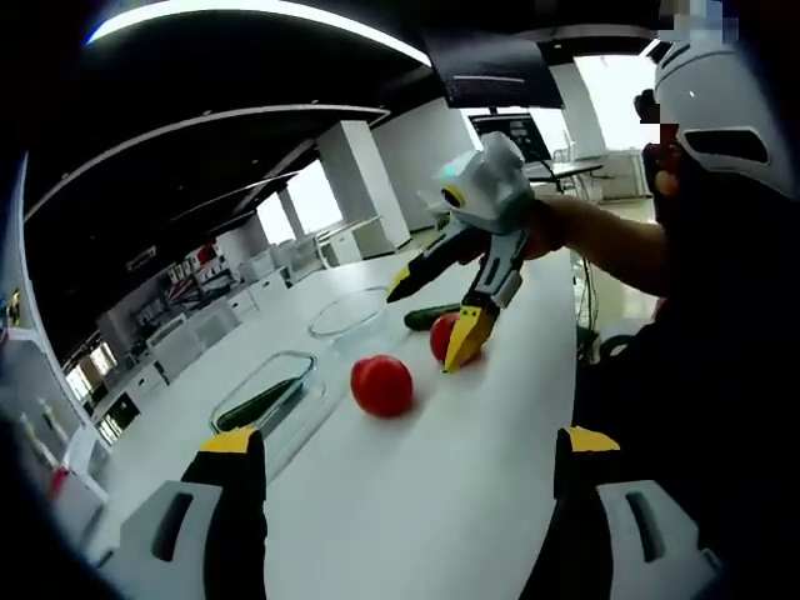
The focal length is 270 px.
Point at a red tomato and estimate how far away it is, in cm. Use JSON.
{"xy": [381, 384], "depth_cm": 27.3}
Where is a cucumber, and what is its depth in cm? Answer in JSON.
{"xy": [420, 319], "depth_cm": 42.9}
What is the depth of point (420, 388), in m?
0.32
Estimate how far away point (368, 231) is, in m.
4.28
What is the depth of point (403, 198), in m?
4.92
